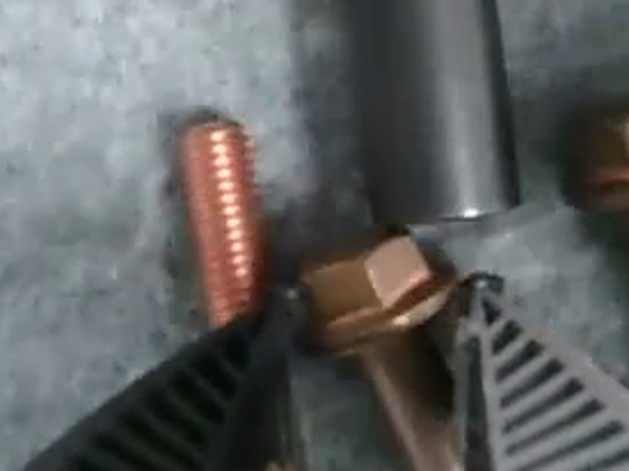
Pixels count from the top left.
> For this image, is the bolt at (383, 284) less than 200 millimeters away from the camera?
Yes
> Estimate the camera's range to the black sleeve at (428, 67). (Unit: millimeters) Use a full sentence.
In camera coordinates, the black sleeve at (428, 67) has a depth of 113 millimeters.
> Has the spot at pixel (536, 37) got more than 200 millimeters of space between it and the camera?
No
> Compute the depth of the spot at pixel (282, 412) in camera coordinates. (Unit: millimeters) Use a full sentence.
Relative to the camera, the spot at pixel (282, 412) sits at a depth of 124 millimeters.
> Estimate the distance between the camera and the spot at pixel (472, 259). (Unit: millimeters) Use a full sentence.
The distance from the camera to the spot at pixel (472, 259) is 130 millimeters.
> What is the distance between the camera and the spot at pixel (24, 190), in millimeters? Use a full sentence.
From the viewpoint of this photo, the spot at pixel (24, 190) is 133 millimeters away.
